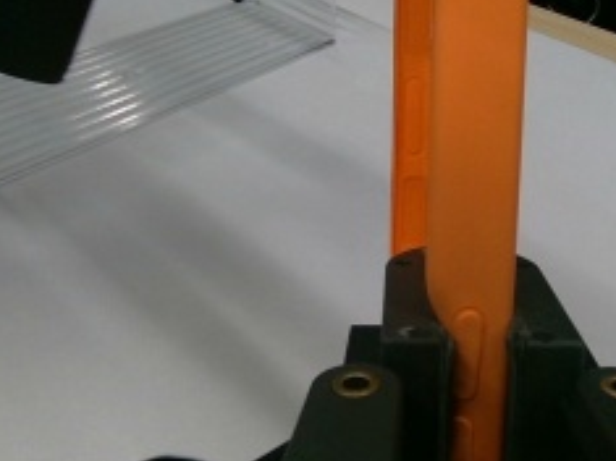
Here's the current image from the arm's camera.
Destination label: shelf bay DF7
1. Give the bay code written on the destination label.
DF7
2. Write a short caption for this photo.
An orange and black gripper hovers over a pale surface with a clear ridged tray behind it.
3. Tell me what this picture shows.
Orange gripper fingers held in a black mount are seen close up above a whitish surface, with a transparent ridged, tray-like object at the upper left.
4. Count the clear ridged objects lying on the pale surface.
One
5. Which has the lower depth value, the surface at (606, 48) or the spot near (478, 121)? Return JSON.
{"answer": "spot near (478, 121)"}
